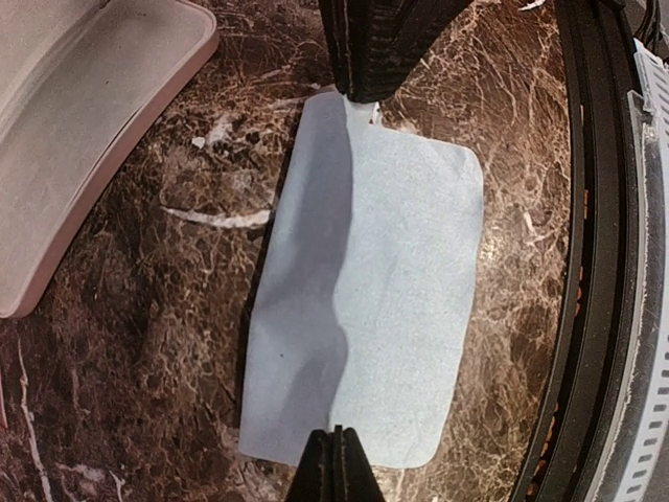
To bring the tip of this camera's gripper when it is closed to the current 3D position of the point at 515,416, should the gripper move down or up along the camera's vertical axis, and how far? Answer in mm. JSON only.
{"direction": "down", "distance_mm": 20}

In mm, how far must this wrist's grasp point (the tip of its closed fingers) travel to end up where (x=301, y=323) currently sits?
43

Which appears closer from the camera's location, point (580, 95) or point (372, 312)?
point (372, 312)

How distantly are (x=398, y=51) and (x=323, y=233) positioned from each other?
0.068m

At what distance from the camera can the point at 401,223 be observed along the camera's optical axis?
0.140m

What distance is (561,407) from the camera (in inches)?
5.41

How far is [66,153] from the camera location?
0.426ft

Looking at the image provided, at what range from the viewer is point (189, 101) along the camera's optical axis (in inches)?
5.50

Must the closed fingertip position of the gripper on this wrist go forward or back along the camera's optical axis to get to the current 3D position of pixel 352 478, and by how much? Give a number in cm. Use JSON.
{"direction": "back", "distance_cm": 2.7}

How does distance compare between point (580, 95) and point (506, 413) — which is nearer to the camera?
point (506, 413)

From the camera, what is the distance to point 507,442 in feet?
0.435

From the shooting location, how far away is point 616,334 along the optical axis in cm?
14.4

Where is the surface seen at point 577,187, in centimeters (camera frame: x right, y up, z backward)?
(12.9, 3.3, -15.1)

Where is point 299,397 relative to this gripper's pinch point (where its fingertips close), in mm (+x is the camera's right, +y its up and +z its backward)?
(-12, 3, -25)

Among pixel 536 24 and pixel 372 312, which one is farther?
pixel 536 24

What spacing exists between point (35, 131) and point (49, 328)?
3.80 inches

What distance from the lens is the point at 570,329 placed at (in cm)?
14.2

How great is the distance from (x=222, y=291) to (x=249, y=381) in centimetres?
3.5

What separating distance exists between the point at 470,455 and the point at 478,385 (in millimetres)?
33

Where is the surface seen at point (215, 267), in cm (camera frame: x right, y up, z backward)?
(-4.2, -0.6, -13.2)

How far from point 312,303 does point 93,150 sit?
116 mm

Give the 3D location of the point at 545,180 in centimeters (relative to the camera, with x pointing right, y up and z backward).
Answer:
(10.6, 3.5, -14.9)

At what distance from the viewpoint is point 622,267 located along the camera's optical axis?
0.149 metres

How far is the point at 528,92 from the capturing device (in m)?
0.155

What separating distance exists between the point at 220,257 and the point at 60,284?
7.6cm
